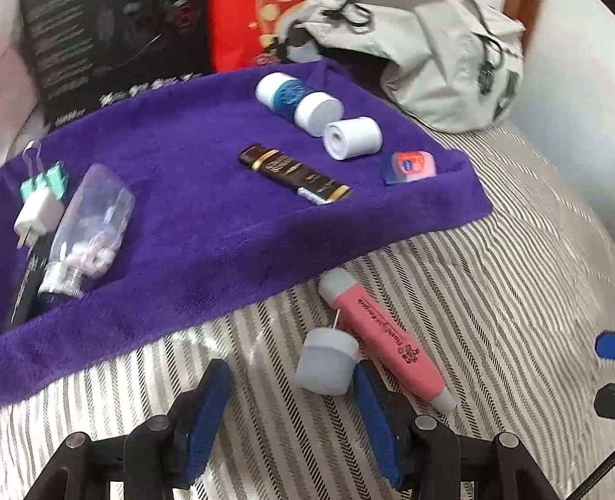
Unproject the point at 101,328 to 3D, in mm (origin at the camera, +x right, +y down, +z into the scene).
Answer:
(-85, 30, 97)

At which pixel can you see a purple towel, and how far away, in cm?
(201, 246), 11.0 cm

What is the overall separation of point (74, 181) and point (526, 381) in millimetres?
346

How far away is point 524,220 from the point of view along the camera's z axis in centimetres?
21.5

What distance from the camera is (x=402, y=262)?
0.163m

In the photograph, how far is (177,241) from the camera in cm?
15.1

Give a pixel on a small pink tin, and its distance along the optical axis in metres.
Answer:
[411,167], 0.173 metres

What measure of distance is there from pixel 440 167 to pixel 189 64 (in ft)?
0.937

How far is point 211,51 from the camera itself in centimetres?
26.8

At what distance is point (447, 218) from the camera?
6.89 inches

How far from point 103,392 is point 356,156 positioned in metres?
0.221

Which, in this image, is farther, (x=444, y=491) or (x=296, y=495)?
(x=296, y=495)

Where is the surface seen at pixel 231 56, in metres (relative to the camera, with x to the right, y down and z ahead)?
(-0.080, -0.221, 0.272)

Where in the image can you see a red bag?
[258,11]

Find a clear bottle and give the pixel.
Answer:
(90,232)

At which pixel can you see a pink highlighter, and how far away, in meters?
(384, 337), 0.122 meters

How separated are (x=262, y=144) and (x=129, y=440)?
0.207m

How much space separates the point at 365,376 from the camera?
100 millimetres

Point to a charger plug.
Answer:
[38,210]

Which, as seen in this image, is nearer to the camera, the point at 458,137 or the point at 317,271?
the point at 317,271

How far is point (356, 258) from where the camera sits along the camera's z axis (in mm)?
161

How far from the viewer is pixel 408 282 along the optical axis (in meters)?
0.156

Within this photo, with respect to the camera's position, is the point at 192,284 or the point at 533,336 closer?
the point at 192,284
